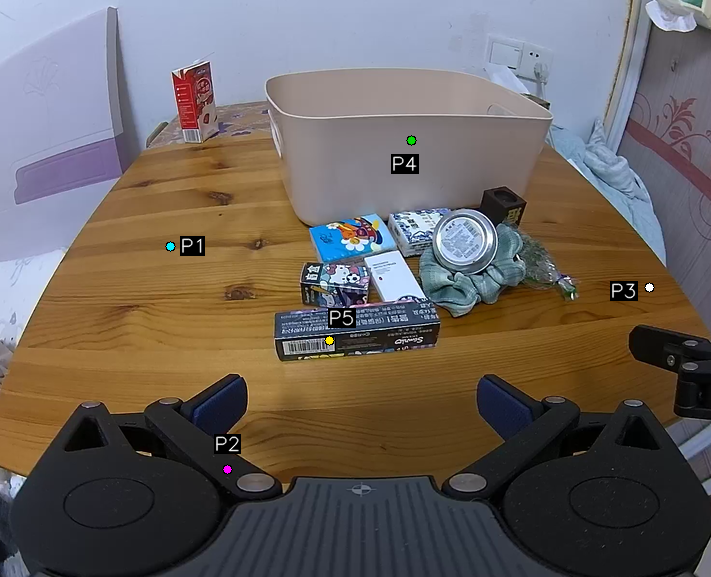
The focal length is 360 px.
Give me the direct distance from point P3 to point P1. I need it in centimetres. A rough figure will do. 53
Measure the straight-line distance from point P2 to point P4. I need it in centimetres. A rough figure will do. 28
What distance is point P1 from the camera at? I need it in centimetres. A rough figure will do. 34
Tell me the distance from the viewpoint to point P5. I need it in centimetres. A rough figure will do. 24
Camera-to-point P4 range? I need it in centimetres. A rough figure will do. 28
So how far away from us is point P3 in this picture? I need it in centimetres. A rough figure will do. 31
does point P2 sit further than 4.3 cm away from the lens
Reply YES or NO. YES
